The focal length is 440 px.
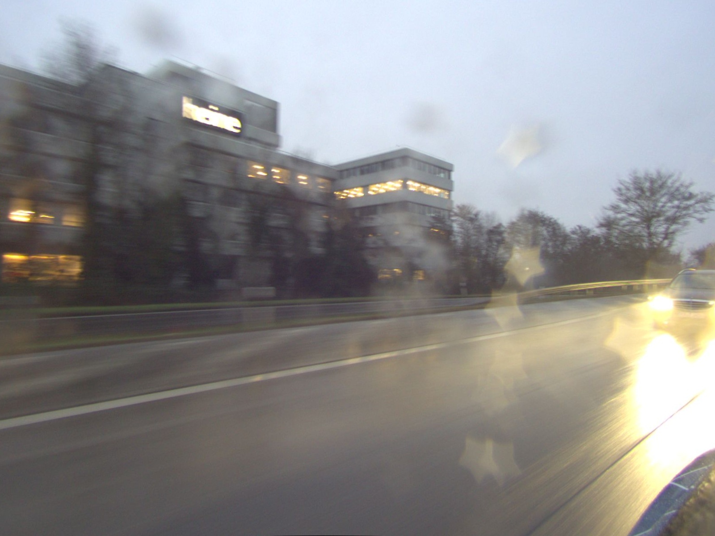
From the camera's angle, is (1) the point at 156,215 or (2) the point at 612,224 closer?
(1) the point at 156,215

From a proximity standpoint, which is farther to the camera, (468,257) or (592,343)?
(468,257)

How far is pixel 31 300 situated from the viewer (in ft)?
64.3

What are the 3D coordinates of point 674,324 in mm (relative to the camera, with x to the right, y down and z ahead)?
(8022, 1376, 11878)

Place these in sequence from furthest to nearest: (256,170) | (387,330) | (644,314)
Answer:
(256,170), (644,314), (387,330)

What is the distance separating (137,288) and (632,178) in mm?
38853

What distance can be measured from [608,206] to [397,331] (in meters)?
39.6

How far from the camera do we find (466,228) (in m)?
53.5

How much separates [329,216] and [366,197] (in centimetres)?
3692

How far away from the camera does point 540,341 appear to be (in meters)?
8.81

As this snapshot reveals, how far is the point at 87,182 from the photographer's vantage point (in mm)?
23020

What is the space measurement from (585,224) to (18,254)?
236 ft

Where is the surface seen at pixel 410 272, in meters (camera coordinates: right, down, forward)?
(5.71, 0.48, 49.32)

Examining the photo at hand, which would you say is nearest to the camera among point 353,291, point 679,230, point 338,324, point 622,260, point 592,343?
point 592,343

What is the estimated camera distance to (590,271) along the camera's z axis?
7564cm

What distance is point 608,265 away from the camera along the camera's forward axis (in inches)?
3171

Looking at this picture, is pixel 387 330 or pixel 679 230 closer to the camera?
pixel 387 330

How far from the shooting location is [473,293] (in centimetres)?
4288

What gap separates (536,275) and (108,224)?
5170 centimetres

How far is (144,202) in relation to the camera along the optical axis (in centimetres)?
2396

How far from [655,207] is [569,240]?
2802 centimetres

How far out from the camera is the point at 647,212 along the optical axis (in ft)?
128

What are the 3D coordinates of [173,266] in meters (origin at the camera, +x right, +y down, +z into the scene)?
(-12.30, -0.07, 28.88)
